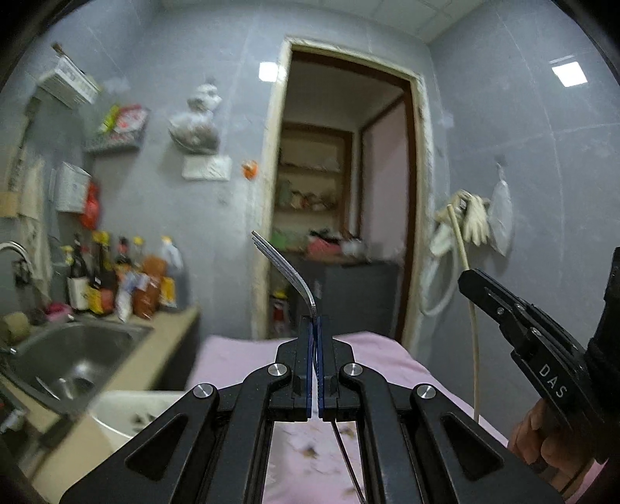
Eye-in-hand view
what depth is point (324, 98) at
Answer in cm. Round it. about 180 cm
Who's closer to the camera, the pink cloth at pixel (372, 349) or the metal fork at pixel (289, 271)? the metal fork
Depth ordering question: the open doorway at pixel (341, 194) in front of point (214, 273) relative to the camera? no
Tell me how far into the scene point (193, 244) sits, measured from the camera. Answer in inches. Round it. about 30 in
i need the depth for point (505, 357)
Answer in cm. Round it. about 61 cm
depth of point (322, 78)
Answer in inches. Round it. about 58 in
